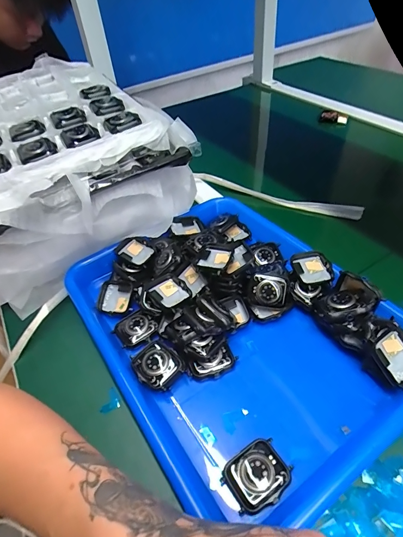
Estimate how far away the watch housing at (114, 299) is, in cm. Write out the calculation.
Edge pixels: (118, 281), (110, 314)
Real size ≈ 3.8 cm
Apparent size = √((118 − 110)² + (314 − 281)²) = 34 px
Focal length ≈ 330 px
Depth = focal length × real size / apparent size = 330 × 3.8 / 34 = 36.9 cm
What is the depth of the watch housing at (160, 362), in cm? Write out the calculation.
Edge pixels: (141, 350), (173, 382)
Real size ≈ 4.2 cm
Apparent size = √((173 − 141)² + (382 − 350)²) = 45 px
Depth = focal length × real size / apparent size = 330 × 4.2 / 45 = 30.8 cm
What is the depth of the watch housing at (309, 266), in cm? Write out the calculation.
Edge pixels: (292, 268), (332, 268)
Real size ≈ 4.3 cm
Apparent size = 332 − 292 = 40 px
Depth = focal length × real size / apparent size = 330 × 4.3 / 40 = 35.5 cm
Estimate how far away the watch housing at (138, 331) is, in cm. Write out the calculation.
Edge pixels: (120, 340), (153, 317)
Real size ≈ 4.3 cm
Apparent size = √((153 − 120)² + (340 − 317)²) = 40 px
Depth = focal length × real size / apparent size = 330 × 4.3 / 40 = 35.5 cm
